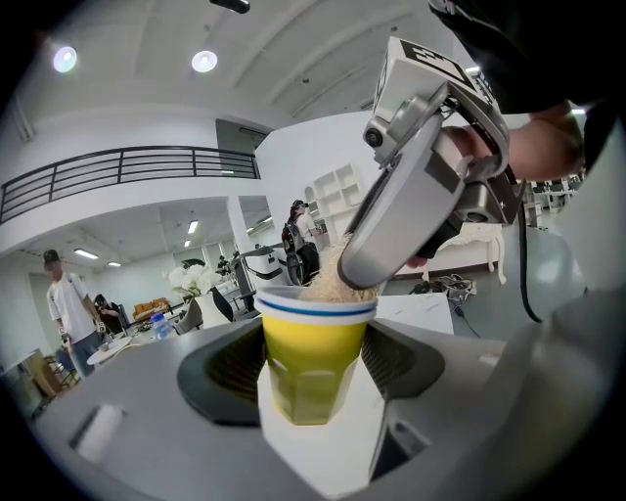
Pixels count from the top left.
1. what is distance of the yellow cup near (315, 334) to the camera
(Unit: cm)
Somewhere near 7.4 centimetres.
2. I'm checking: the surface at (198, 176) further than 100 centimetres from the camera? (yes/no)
yes
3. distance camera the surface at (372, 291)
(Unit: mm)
Looks like 76 millimetres.
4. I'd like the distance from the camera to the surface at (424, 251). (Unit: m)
I'd say 0.104 metres.
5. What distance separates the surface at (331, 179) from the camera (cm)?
The surface at (331, 179) sits about 222.2 centimetres away.
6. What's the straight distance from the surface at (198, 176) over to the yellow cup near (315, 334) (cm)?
Roughly 338.9 centimetres in a straight line.
